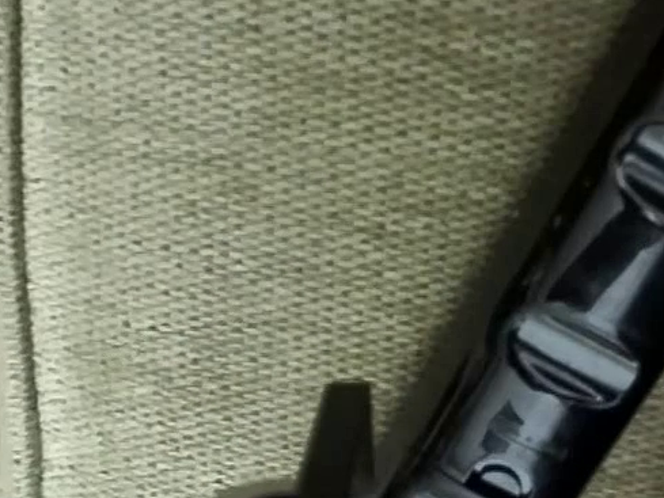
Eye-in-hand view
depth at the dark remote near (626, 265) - 20.9 cm.
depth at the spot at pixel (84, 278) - 25.9 cm.
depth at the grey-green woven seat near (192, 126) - 23.7 cm.
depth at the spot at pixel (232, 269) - 24.6 cm.
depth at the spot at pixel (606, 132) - 20.8 cm.
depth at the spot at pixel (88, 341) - 26.4 cm.
